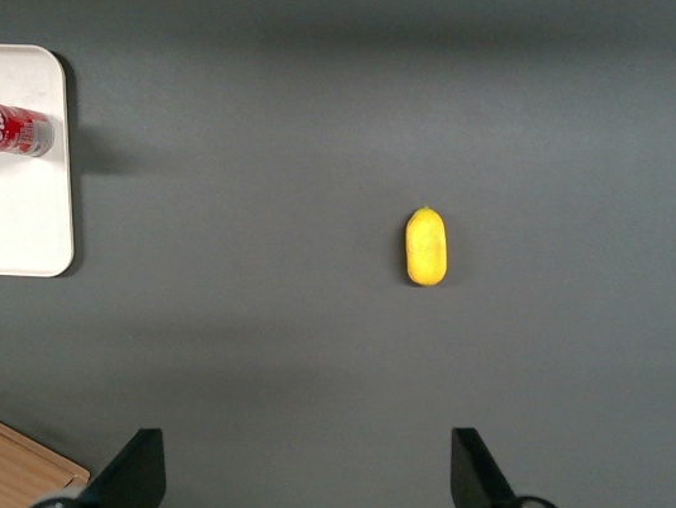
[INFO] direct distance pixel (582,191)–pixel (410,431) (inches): 14
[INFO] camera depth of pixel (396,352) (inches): 23
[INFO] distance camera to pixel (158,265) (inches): 23
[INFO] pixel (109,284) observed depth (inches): 23
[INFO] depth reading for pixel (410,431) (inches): 24
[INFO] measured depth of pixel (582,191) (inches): 22
